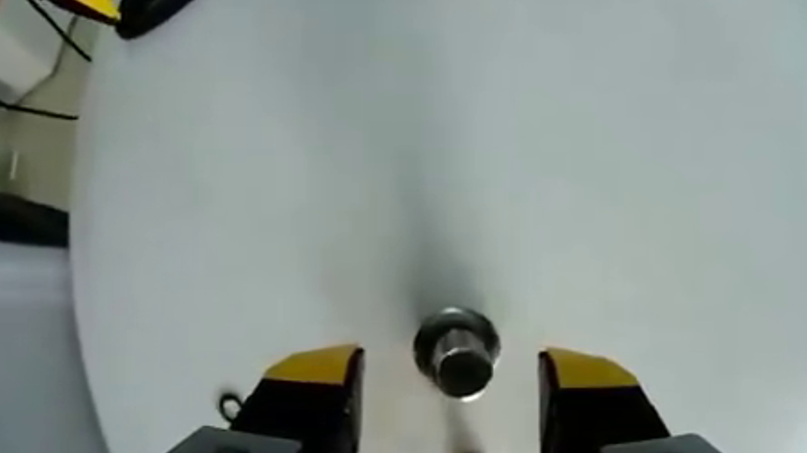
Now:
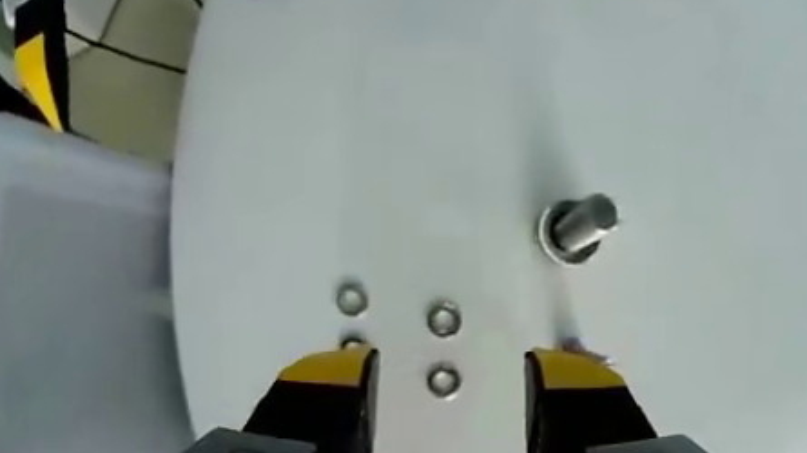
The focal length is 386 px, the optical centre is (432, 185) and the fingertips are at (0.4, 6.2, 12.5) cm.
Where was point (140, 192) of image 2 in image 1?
[50, 281]
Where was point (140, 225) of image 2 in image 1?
[52, 316]
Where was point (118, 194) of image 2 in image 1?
[30, 287]
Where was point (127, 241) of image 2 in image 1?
[46, 331]
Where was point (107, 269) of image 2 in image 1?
[33, 359]
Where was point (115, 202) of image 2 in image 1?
[28, 295]
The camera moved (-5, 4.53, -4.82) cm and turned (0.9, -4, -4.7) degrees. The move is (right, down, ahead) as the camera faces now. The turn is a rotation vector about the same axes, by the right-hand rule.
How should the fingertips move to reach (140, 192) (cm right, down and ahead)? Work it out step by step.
Same point in image 1: (50, 281)
Lens distortion: too large to triangulate
Depth by eye ≈ 23.0 cm
Right of the camera ≈ -22.0 cm
Down from the camera ≈ 0.6 cm
Offset = (right, down, depth) - fingertips = (-22.0, 0.6, 23.0) - (0.4, 6.2, 12.5) = (-22.4, -5.6, 10.5) cm
Between the fingers? no
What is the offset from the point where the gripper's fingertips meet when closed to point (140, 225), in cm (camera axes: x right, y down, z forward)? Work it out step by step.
Same point in image 1: (52, 316)
Lens distortion: too large to triangulate
Depth by eye ≈ 23.0 cm
Right of the camera ≈ -22.1 cm
Down from the camera ≈ 3.0 cm
Offset = (right, down, depth) - fingertips = (-22.1, 3.0, 23.0) - (0.4, 6.2, 12.5) = (-22.5, -3.2, 10.5) cm
Between the fingers? no
